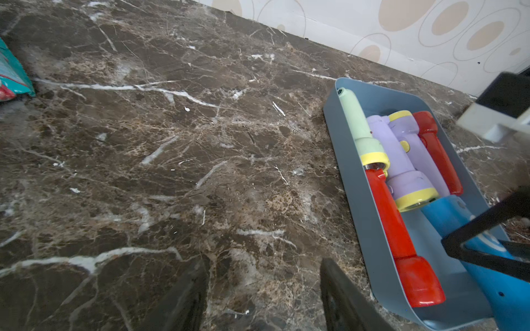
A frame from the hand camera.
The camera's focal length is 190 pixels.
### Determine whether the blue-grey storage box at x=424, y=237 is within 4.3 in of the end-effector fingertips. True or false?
false

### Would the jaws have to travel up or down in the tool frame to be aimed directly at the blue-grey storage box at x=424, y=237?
down

